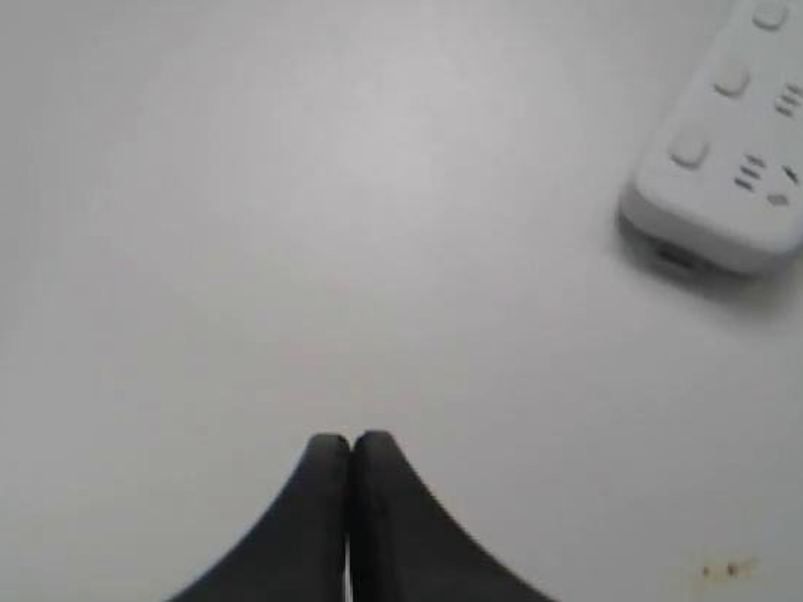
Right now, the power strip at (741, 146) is 26.5 centimeters from the gripper tips.
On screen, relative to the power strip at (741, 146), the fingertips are lower.
